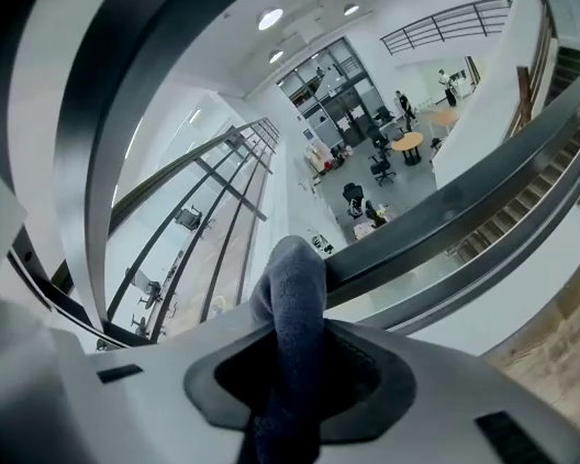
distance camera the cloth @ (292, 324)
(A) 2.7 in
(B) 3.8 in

(B)

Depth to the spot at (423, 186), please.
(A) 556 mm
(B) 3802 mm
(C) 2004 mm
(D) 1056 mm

(B)

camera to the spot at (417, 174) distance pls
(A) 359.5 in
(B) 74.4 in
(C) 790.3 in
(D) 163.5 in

(D)

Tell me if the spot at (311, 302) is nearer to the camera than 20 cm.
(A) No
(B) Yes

(B)

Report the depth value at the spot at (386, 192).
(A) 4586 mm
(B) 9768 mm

(A)

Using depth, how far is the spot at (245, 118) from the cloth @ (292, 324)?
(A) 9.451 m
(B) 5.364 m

(B)

